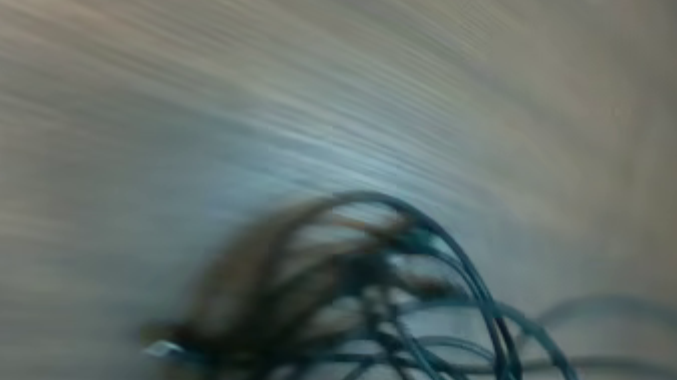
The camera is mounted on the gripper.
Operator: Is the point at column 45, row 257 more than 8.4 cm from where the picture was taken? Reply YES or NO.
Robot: YES
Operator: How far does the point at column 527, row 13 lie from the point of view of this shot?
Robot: Approximately 30.6 cm
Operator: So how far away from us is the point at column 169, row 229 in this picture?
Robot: Approximately 20.7 cm
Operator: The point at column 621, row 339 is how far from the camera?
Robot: Approximately 43.5 cm
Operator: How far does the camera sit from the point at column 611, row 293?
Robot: Approximately 41.3 cm
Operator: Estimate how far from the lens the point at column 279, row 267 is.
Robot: Approximately 23.8 cm
